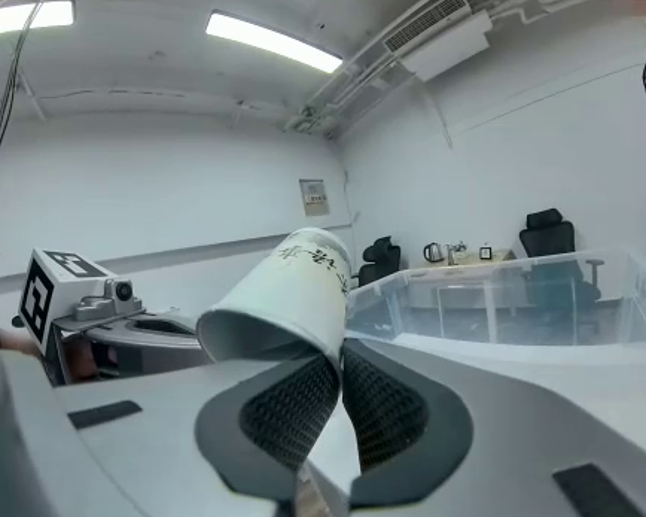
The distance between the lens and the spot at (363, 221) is 341cm.
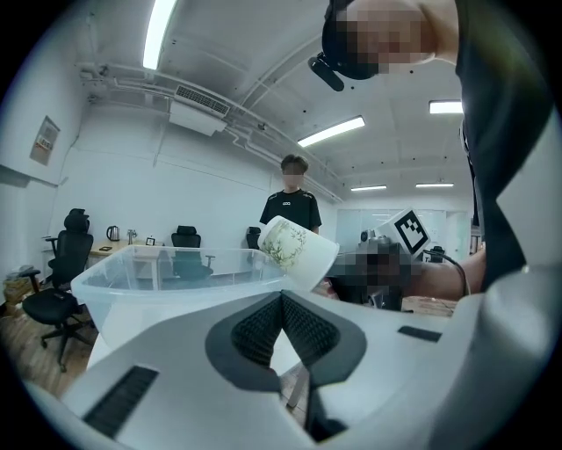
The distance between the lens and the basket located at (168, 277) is 48cm.
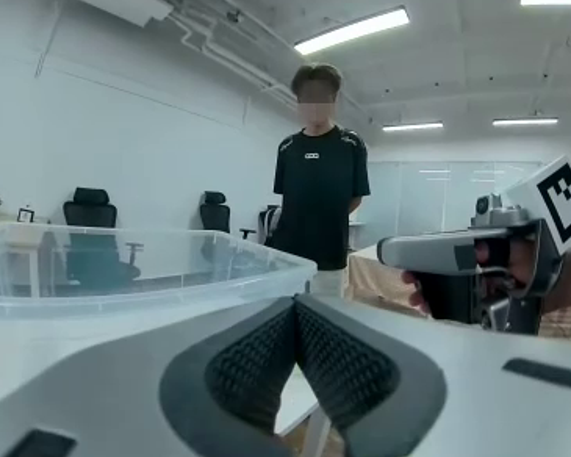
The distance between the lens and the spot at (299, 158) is 110cm.
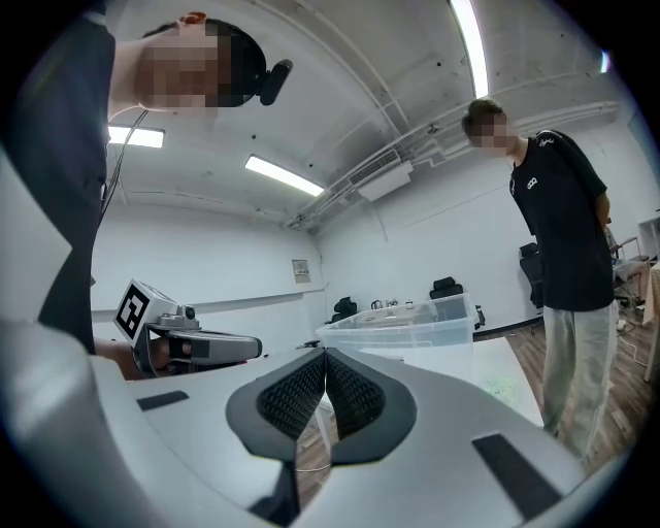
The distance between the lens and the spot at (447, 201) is 217cm.
